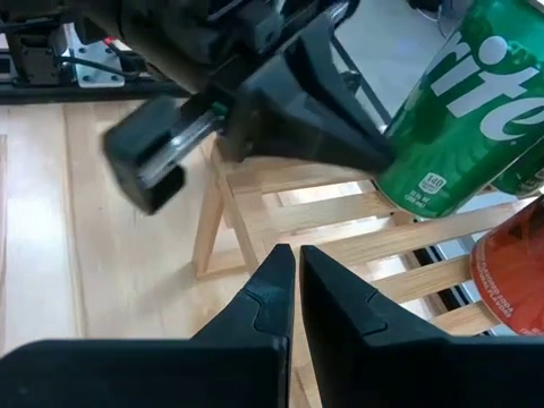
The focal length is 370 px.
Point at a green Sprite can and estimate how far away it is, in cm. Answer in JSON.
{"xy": [524, 62], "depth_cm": 15.3}
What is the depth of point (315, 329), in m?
0.085
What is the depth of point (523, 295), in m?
0.177
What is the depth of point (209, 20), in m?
0.167
